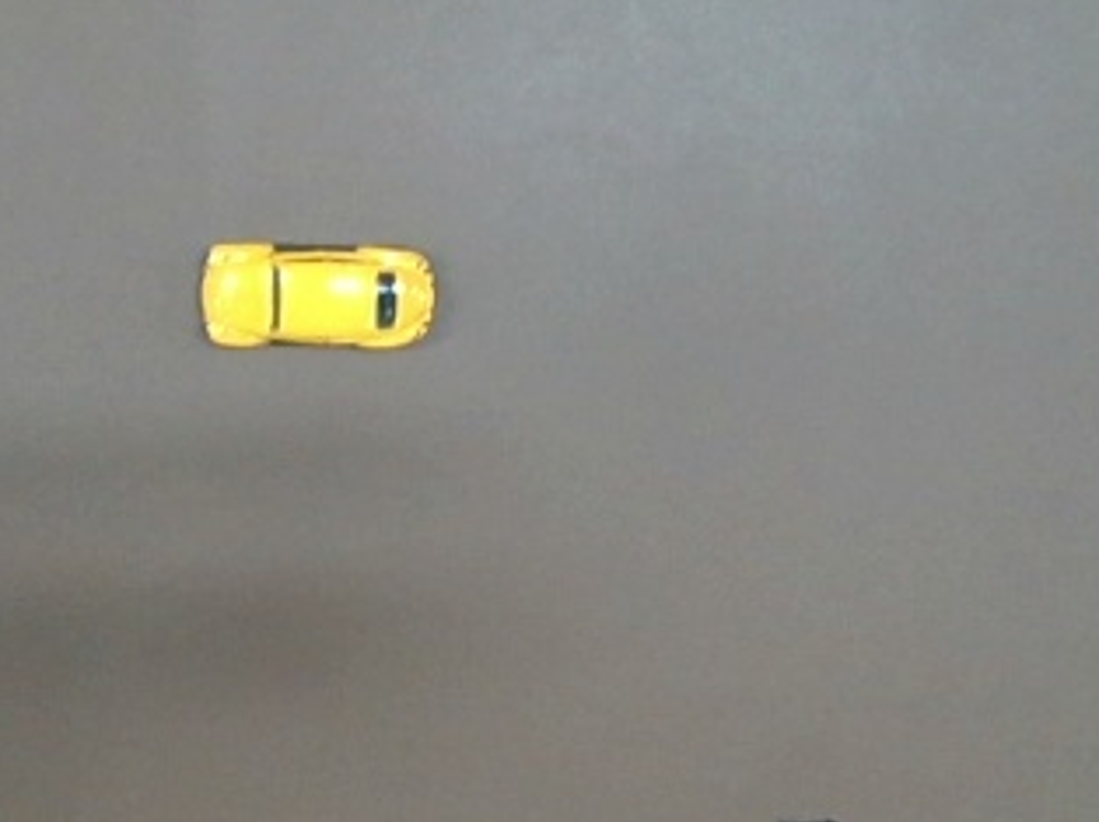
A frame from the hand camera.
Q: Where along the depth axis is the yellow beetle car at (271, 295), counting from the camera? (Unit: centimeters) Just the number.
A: 61.0
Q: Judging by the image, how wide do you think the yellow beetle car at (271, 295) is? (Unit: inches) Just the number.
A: 1.7
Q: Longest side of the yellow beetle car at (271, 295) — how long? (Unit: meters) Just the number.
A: 0.104
